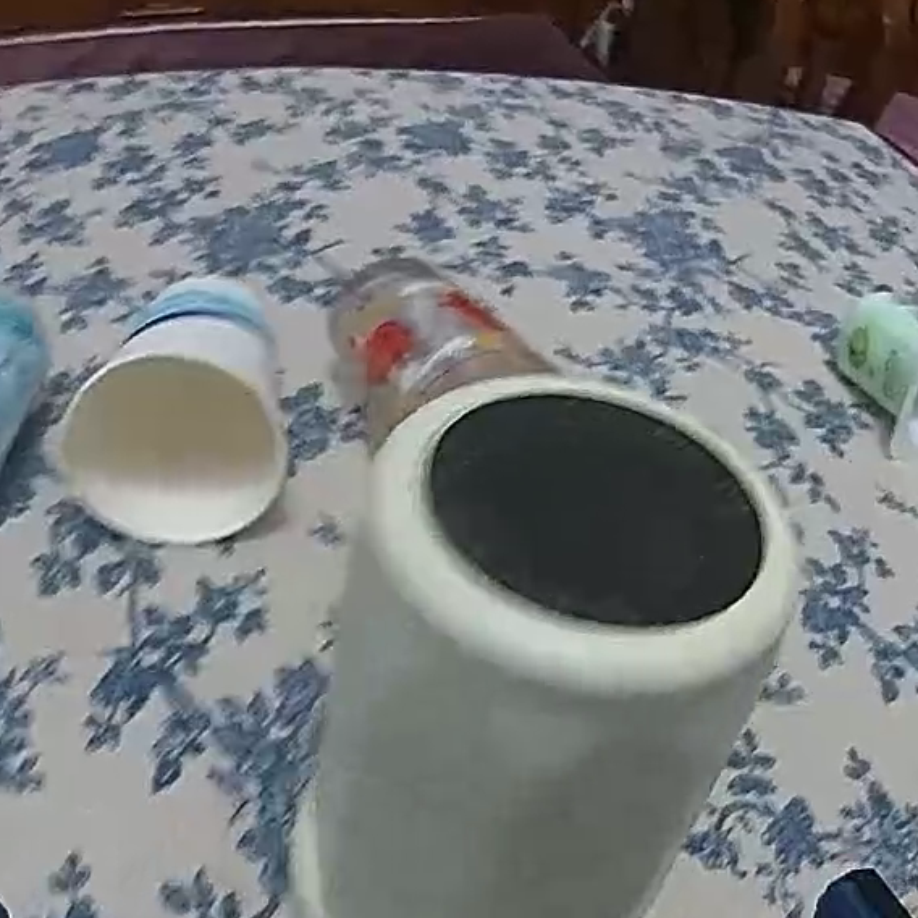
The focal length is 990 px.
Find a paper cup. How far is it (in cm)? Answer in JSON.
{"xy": [176, 448], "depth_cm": 30.4}
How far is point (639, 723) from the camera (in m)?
0.133
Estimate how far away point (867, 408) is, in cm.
42.4
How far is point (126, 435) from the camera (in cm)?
29.8
